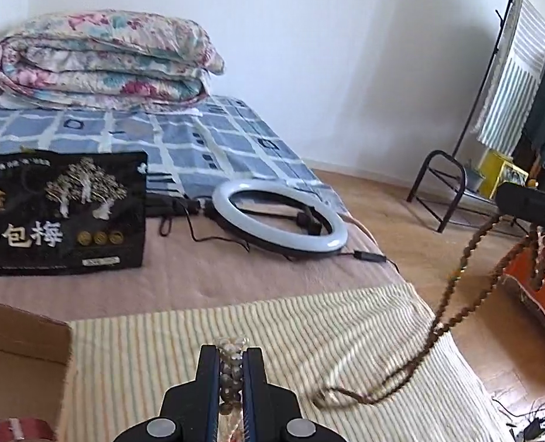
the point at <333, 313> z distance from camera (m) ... 0.484
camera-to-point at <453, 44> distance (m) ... 1.821
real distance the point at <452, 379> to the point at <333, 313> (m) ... 0.206
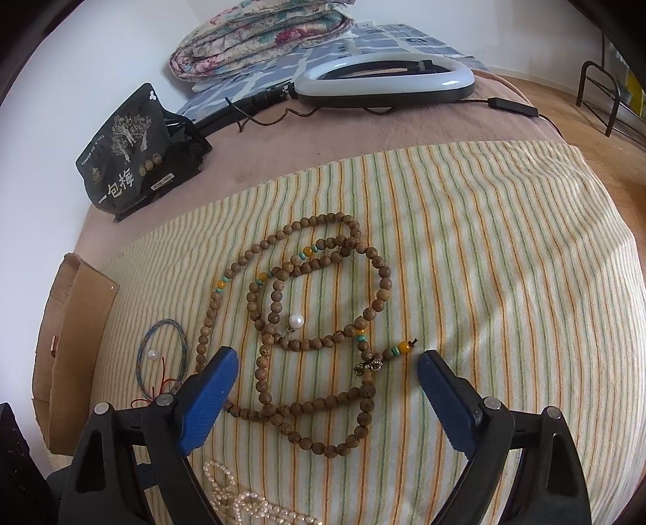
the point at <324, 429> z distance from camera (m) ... 0.110
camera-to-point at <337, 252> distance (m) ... 0.146
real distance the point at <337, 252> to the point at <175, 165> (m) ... 0.264
